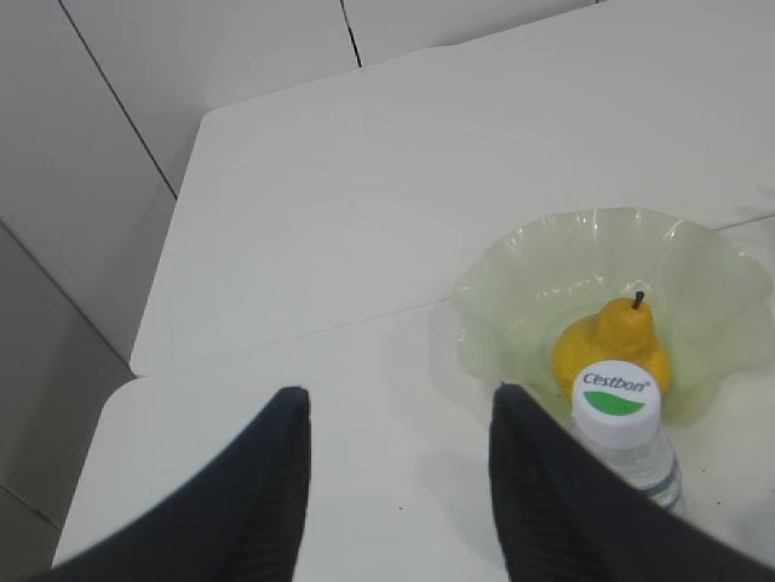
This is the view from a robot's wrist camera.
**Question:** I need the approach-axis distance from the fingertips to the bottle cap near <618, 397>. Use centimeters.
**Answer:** 9.5

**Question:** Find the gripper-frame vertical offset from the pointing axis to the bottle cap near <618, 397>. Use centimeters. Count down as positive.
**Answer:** 5.3

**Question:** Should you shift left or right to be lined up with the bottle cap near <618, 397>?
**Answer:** right

